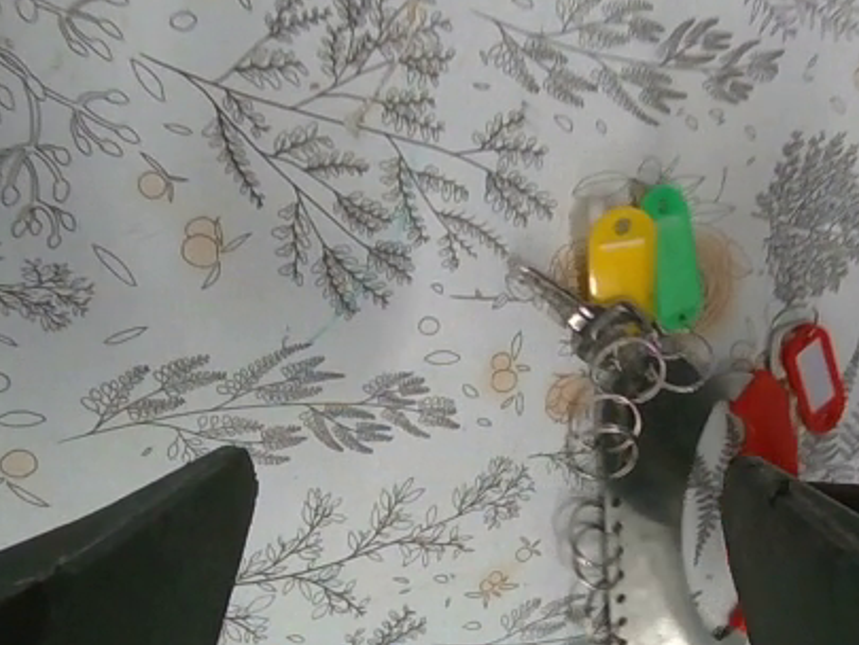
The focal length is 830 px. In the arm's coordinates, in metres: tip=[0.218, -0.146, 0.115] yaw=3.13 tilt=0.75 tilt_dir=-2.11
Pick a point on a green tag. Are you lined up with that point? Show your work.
Green tag: pixel (673, 253)
Where the gripper would land if it went straight down: (330, 350)
Offset right in the picture ~ 0.109 m
Offset up in the picture ~ 0.025 m
Picture right, in the arm's axes = (cos(yaw), sin(yaw)) = (cos(3.13), sin(3.13)) = (-1.000, 0.012)
Picture up, in the arm's axes = (-sin(yaw), cos(yaw)) = (-0.012, -1.000)
Move = offset right * picture right + offset up * picture up = 0.109 * (-1.000, 0.012) + 0.025 * (-0.012, -1.000) = (-0.109, -0.024) m
New position = tip + move = (0.218, -0.146) + (-0.109, -0.024) = (0.109, -0.170) m
Length of the move = sqrt((-0.109)**2 + (-0.024)**2) = 0.112 m
Lined up (within 0.02 m)? 0.112 >= 0.02, so no
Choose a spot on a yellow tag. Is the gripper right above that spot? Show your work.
Yellow tag: pixel (614, 253)
Where the gripper would land if it went straight down: (330, 350)
Offset right in the picture ~ 0.089 m
Offset up in the picture ~ 0.026 m
Picture right, in the arm's axes = (cos(yaw), sin(yaw)) = (cos(3.13), sin(3.13)) = (-1.000, 0.012)
Picture up, in the arm's axes = (-sin(yaw), cos(yaw)) = (-0.012, -1.000)
Move = offset right * picture right + offset up * picture up = 0.089 * (-1.000, 0.012) + 0.026 * (-0.012, -1.000) = (-0.089, -0.025) m
New position = tip + move = (0.218, -0.146) + (-0.089, -0.025) = (0.129, -0.171) m
Length of the move = sqrt((-0.089)**2 + (-0.025)**2) = 0.092 m
Lined up (within 0.02 m)? 0.092 >= 0.02, so no
